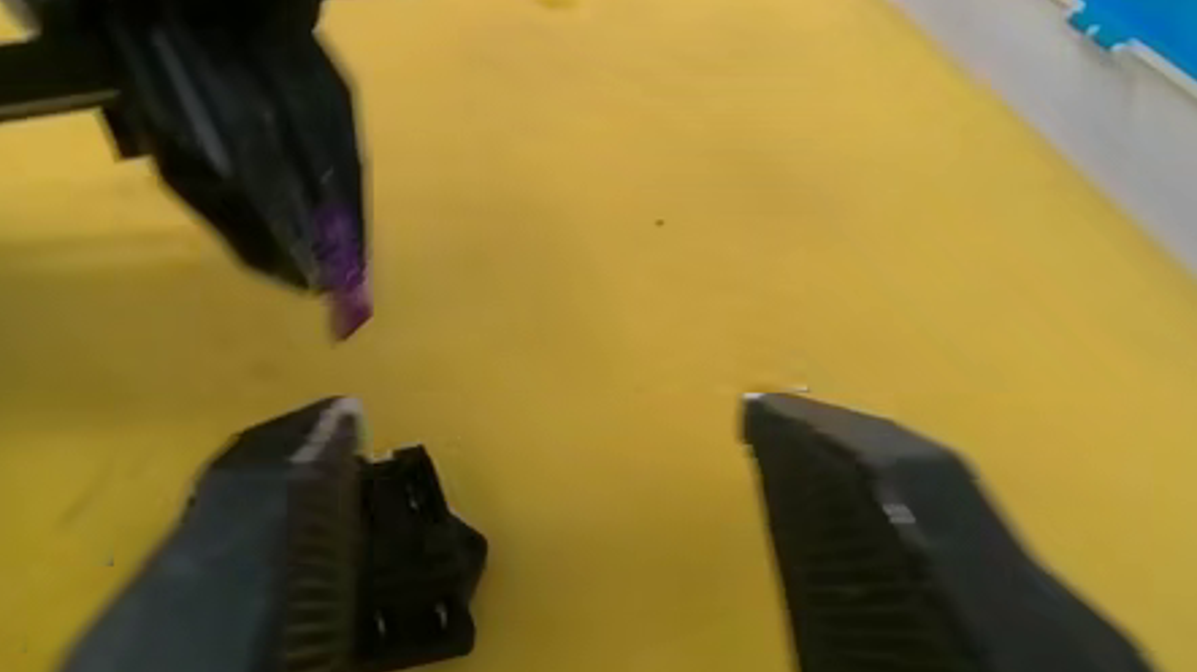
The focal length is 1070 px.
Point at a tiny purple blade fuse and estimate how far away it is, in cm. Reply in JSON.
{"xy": [342, 269], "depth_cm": 15.7}
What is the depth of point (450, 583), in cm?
24.6
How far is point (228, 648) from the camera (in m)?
0.06
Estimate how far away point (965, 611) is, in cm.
6.4
